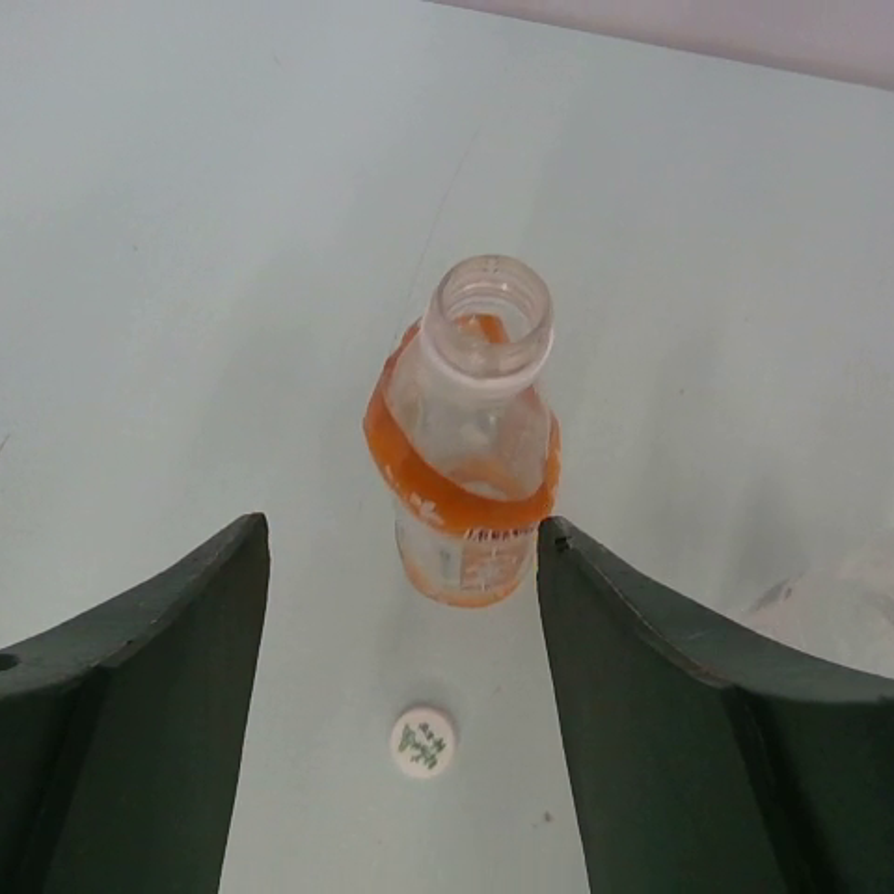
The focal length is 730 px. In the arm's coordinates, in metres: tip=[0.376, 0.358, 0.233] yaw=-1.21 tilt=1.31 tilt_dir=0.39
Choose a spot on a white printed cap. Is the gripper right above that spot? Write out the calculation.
White printed cap: pixel (421, 736)
Spot straight below the gripper: (454, 668)
Gap right in the picture ≈ -0.015 m
Gap up in the picture ≈ -0.029 m
Picture right, in the arm's axes = (cos(yaw), sin(yaw)) = (cos(-1.21), sin(-1.21)) = (0.353, -0.936)
Picture up, in the arm's axes = (-sin(yaw), cos(yaw)) = (0.936, 0.353)
Move = gap right × picture right + gap up × picture up = -0.015 × (0.353, -0.936) + (-0.029) × (0.936, 0.353) = (-0.032, 0.004) m
New position = tip + move = (0.376, 0.358) + (-0.032, 0.004) = (0.344, 0.362) m
Distance to move = √((-0.032)² + 0.004²) = 0.032 m
Lined up (within 0.02 m)? 0.032 ≥ 0.02, so no
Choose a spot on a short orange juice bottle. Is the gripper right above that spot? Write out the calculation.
Short orange juice bottle: pixel (462, 433)
Spot straight below the gripper: (454, 668)
Gap right in the picture ≈ 0.013 m
Gap up in the picture ≈ 0.034 m
Picture right, in the arm's axes = (cos(yaw), sin(yaw)) = (cos(-1.21), sin(-1.21)) = (0.353, -0.936)
Picture up, in the arm's axes = (-sin(yaw), cos(yaw)) = (0.936, 0.353)
Move = gap right × picture right + gap up × picture up = 0.013 × (0.353, -0.936) + 0.034 × (0.936, 0.353) = (0.036, 0.000) m
New position = tip + move = (0.376, 0.358) + (0.036, 0.000) = (0.412, 0.358) m
Distance to move = √(0.036² + 0.000²) = 0.036 m
Lined up (within 0.02 m)? 0.036 ≥ 0.02, so no
